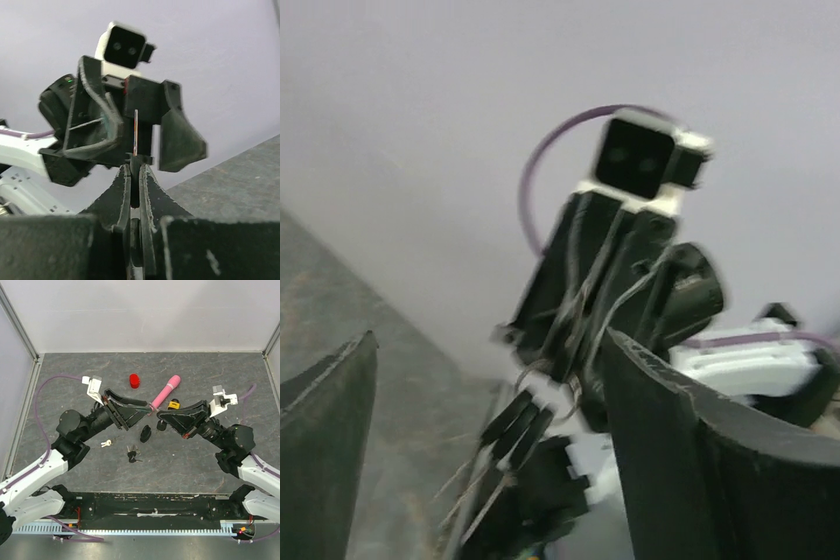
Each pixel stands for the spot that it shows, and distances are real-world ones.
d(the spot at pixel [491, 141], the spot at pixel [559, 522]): 50.7 cm
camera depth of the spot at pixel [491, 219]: 76.5 cm
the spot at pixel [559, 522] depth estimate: 50.4 cm
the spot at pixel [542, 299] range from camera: 26.5 cm
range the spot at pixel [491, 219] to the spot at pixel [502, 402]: 29.3 cm
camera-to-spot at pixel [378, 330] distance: 69.7 cm
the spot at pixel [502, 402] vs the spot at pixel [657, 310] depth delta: 53.0 cm
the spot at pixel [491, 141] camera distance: 73.0 cm
